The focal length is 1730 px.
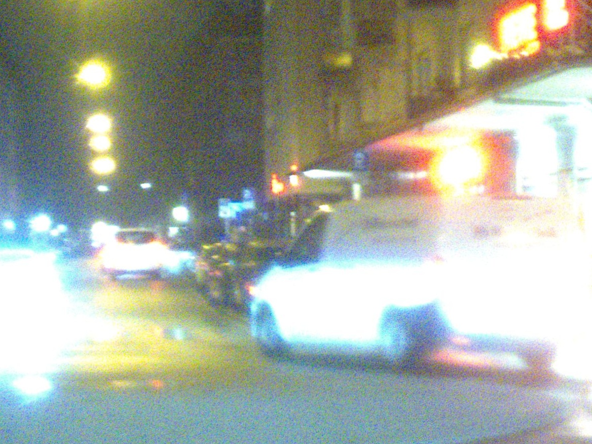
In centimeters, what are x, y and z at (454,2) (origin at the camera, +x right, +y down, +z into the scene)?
(364, -500, 3977)

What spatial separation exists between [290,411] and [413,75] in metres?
32.7

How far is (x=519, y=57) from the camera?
29.8m

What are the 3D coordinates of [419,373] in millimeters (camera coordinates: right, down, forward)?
(1228, 1492, 17195)

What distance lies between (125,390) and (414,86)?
31.7 m

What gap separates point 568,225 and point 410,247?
5.30ft

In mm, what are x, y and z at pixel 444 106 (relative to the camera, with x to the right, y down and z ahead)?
(3219, -2483, 37625)

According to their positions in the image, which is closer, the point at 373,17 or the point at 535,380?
the point at 535,380

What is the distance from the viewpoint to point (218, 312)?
34.3 meters

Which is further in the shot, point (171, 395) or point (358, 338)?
point (358, 338)

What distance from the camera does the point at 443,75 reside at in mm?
42367

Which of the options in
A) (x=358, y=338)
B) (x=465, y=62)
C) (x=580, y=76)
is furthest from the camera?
(x=465, y=62)

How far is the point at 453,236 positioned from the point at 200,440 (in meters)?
6.28

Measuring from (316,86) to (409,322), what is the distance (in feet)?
181

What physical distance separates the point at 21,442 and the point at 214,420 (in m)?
1.63

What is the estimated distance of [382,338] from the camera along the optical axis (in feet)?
60.1

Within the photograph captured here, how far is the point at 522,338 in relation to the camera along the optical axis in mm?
17074

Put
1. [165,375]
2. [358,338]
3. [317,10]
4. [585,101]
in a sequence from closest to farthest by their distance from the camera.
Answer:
1. [165,375]
2. [358,338]
3. [585,101]
4. [317,10]

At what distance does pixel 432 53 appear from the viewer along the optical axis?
42.3 m

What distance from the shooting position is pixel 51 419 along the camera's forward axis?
12472 millimetres

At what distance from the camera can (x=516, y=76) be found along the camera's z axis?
97.7ft

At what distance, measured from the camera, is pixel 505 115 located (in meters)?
31.0

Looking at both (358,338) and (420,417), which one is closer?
(420,417)
